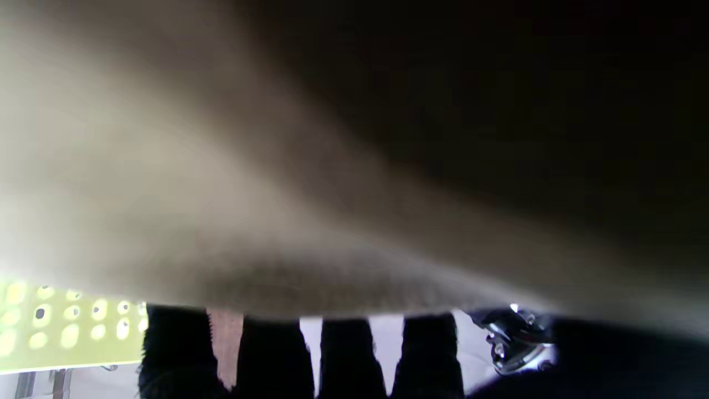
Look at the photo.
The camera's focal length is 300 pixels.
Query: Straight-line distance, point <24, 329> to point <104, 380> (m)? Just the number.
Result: 0.292
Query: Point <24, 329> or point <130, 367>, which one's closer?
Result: point <24, 329>
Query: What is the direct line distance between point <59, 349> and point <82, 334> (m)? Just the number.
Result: 0.016
